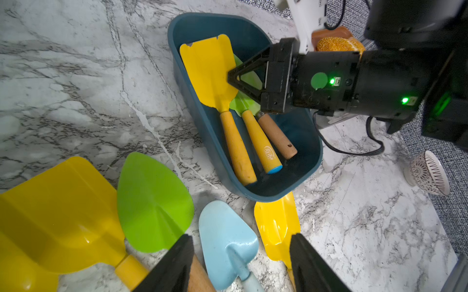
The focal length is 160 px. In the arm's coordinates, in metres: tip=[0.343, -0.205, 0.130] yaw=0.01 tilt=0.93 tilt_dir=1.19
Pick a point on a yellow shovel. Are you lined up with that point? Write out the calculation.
Yellow shovel: pixel (210, 71)
Where the gripper would land if lowered straight down: (197, 229)
Gap right in the picture: about -0.004 m
Gap up in the picture: about 0.189 m
Picture right, in the arm's axes = (cos(yaw), sin(yaw)) = (cos(0.01), sin(0.01)) = (1.000, 0.010)
Picture up, in the arm's axes = (-sin(yaw), cos(yaw)) = (-0.010, 1.000)
Move = gap right * picture right + gap up * picture up = -0.004 * (1.000, 0.010) + 0.189 * (-0.010, 1.000) = (-0.006, 0.189) m
Goal = tip + move = (0.343, -0.205) + (-0.006, 0.189) = (0.337, -0.016) m
Distance to move = sqrt((-0.006)^2 + 0.189^2) = 0.189 m
Lined up (within 0.02 m)? 0.189 >= 0.02, so no
